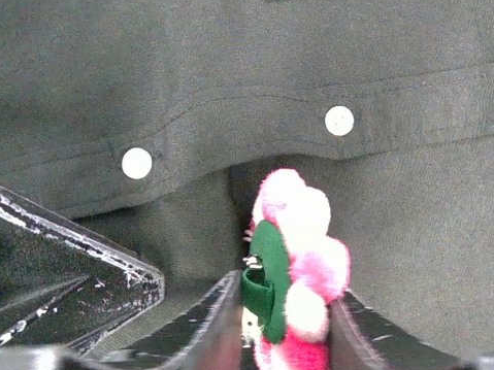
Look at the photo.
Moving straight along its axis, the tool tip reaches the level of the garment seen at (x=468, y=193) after 1.7 inches.
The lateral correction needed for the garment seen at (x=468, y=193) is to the right.
